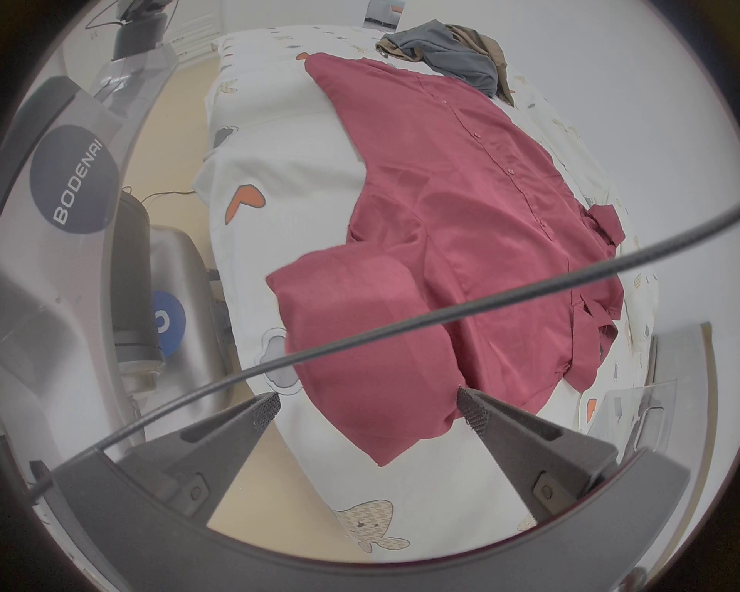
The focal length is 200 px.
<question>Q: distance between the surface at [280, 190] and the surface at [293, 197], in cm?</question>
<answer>1.3 cm</answer>
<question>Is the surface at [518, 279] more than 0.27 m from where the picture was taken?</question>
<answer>nope</answer>
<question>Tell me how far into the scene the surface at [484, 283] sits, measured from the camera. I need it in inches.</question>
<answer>6.5 in</answer>
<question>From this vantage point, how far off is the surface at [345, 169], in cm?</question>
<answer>16.5 cm</answer>
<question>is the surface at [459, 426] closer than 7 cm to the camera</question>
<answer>nope</answer>
